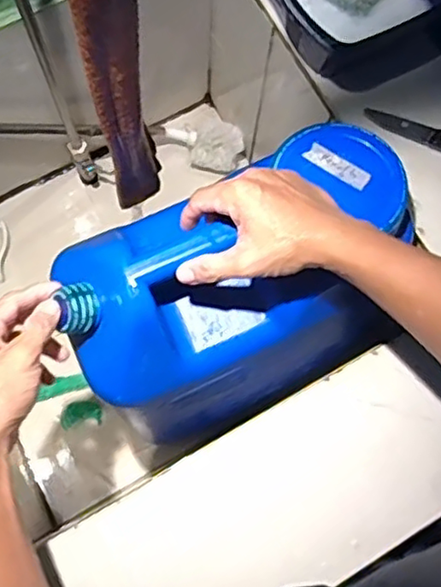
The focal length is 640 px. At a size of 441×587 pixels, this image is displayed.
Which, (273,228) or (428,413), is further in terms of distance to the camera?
(428,413)

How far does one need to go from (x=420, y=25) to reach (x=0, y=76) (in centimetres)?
49.2

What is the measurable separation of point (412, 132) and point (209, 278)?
0.896 ft

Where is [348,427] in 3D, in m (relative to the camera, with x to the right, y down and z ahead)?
(0.110, 0.113, 0.563)

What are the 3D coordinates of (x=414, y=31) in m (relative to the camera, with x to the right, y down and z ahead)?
(0.206, -0.278, 0.648)

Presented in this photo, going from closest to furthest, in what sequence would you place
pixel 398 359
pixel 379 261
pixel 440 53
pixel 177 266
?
pixel 379 261 → pixel 177 266 → pixel 398 359 → pixel 440 53

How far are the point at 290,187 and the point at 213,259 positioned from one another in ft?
0.272

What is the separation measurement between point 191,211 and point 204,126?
1.521ft

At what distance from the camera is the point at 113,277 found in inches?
20.45

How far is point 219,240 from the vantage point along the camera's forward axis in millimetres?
517

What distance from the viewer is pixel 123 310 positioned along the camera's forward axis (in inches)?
20.36

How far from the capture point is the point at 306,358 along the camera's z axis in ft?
2.331

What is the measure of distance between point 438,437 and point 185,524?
223 mm

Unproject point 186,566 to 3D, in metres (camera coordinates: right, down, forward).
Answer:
(-0.027, 0.216, 0.536)

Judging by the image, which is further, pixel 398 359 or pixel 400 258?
pixel 398 359

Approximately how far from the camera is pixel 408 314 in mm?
434

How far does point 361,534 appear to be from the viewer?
545 millimetres

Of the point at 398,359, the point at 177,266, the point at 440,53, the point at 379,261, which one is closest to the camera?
the point at 379,261

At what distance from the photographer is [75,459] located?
89.9 centimetres

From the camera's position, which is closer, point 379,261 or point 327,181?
point 379,261

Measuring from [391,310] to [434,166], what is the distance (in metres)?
0.233

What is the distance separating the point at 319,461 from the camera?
559mm

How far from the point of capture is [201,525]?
54.5cm
